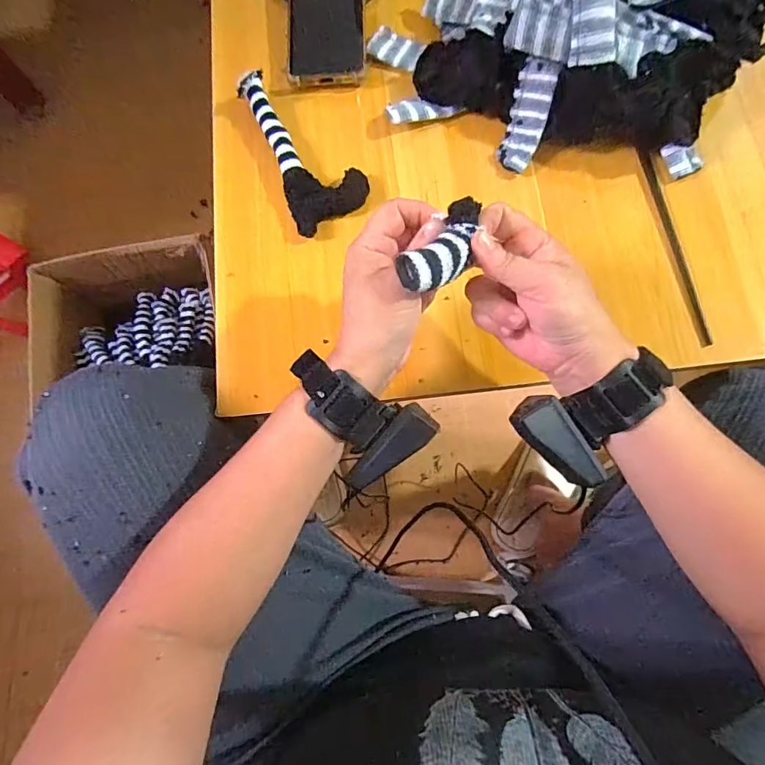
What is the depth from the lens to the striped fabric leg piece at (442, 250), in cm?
28.9
